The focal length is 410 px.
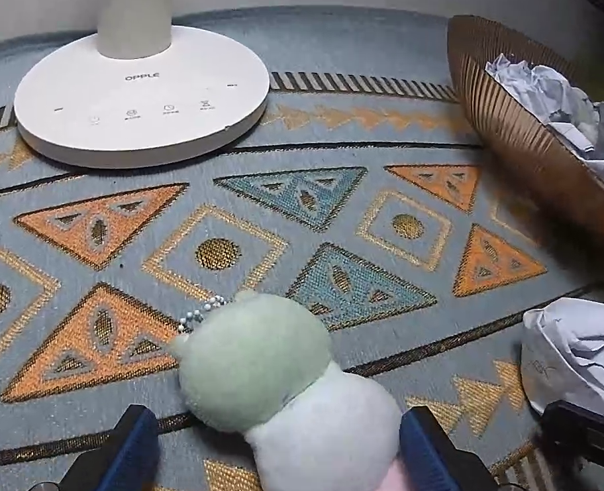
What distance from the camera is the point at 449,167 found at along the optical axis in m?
0.255

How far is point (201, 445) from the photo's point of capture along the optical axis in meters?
0.120

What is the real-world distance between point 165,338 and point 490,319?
15.1 centimetres

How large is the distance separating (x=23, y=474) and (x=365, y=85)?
31.6cm

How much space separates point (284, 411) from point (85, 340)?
8.0cm

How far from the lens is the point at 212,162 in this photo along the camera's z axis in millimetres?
204

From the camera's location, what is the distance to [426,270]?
193 mm

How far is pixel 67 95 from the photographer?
19.3 cm

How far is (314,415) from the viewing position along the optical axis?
0.348ft

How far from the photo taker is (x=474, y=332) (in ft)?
0.581

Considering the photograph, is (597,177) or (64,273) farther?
(597,177)

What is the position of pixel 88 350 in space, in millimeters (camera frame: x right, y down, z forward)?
(-78, 36, 130)

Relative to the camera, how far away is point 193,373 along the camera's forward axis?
11.1 centimetres

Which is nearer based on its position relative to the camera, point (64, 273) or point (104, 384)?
point (104, 384)

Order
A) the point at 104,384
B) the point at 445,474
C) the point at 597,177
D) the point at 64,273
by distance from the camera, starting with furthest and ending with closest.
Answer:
the point at 597,177
the point at 64,273
the point at 104,384
the point at 445,474

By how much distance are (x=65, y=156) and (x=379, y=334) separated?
0.169 m

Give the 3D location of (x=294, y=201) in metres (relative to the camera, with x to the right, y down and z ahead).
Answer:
(-0.004, -0.021, 0.199)

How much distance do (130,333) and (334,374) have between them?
7.6 centimetres

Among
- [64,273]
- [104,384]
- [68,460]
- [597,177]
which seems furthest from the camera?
[597,177]

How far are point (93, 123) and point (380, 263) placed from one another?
15.8cm

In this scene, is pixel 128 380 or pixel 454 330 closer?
pixel 128 380

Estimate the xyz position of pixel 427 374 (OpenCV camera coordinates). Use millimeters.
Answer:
(53, 52, 158)

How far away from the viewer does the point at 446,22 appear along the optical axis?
1.214 feet
